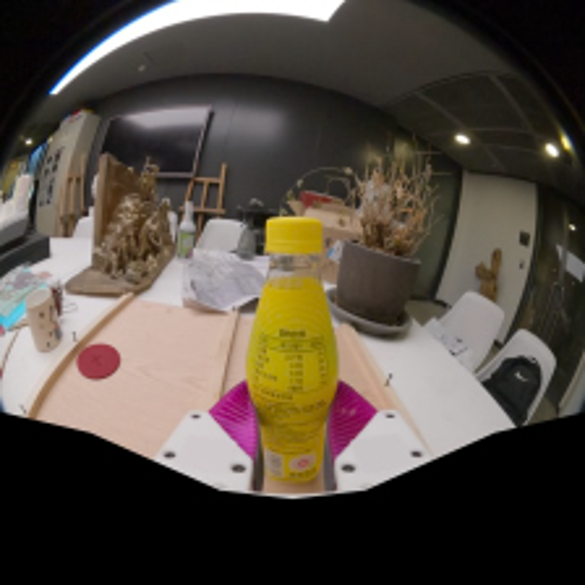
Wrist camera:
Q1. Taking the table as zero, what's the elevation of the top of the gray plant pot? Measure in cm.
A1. 18.9

